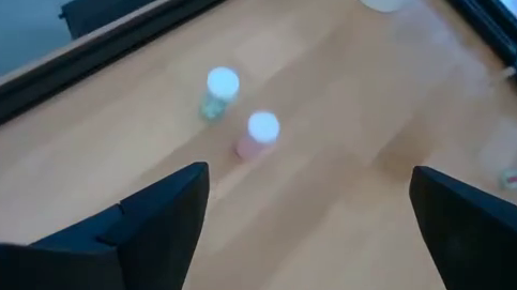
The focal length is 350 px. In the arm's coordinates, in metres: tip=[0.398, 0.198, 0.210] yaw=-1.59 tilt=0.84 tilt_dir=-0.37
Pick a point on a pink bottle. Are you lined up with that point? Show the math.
Pink bottle: pixel (260, 137)
Where the gripper would land if lowered straight down: (202, 241)
Gap right in the picture ≈ 0.029 m
Gap up in the picture ≈ 0.074 m
Picture right, in the arm's axes = (cos(yaw), sin(yaw)) = (cos(-1.59), sin(-1.59)) = (-0.019, -1.000)
Picture up, in the arm's axes = (-sin(yaw), cos(yaw)) = (1.000, -0.019)
Move = gap right × picture right + gap up × picture up = 0.029 × (-0.019, -1.000) + 0.074 × (1.000, -0.019) = (0.073, -0.030) m
Target = tip + move = (0.398, 0.198) + (0.073, -0.030) = (0.471, 0.168) m
Distance to move = √(0.073² + (-0.030)²) = 0.079 m
Lined up (within 0.02 m)? 0.079 ≥ 0.02, so no
